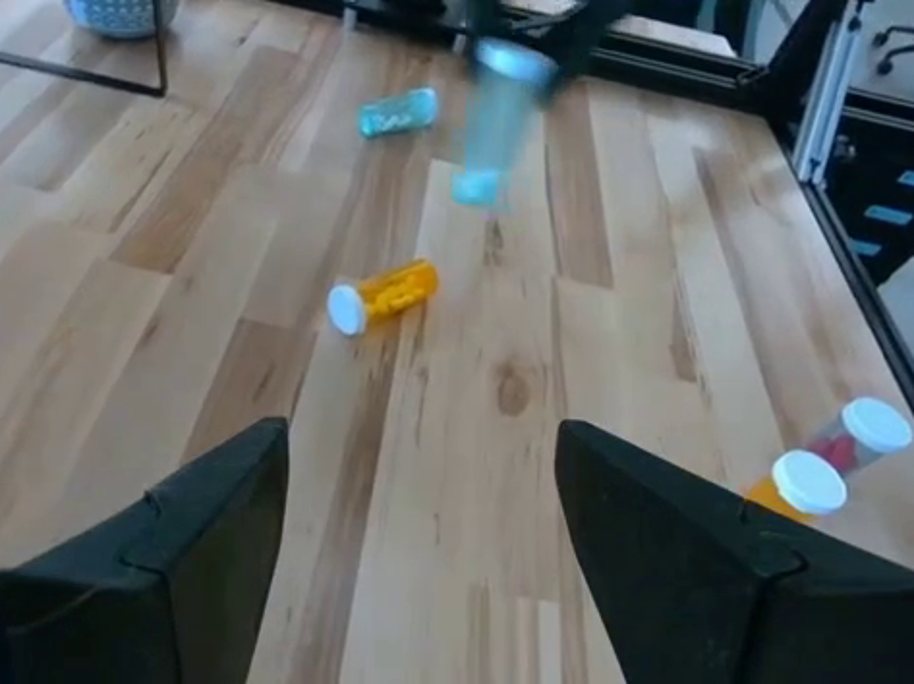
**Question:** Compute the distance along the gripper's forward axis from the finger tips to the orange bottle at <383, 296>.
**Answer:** approx. 9.4 inches

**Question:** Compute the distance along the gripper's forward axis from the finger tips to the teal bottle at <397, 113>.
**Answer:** approx. 16.2 inches

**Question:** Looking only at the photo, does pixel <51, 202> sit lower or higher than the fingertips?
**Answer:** higher

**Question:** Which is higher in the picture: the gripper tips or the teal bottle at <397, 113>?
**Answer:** the teal bottle at <397, 113>

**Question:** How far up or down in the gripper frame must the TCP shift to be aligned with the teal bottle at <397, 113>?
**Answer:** up: 2.2 inches

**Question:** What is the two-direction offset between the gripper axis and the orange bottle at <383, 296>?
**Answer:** left: 0.3 inches, down: 1.6 inches

